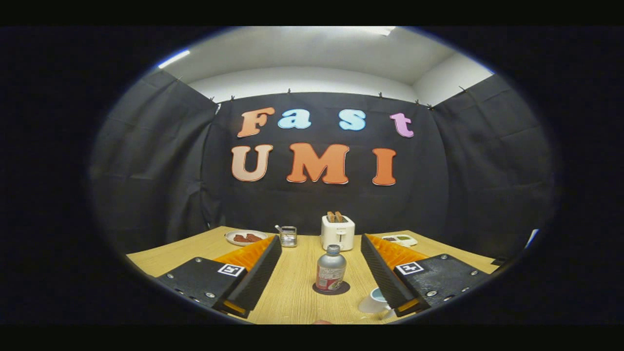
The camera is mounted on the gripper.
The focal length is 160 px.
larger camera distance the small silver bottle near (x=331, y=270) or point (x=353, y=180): point (x=353, y=180)
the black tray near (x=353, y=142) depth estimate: not in the image
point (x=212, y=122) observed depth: 1053 mm
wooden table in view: yes
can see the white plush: no
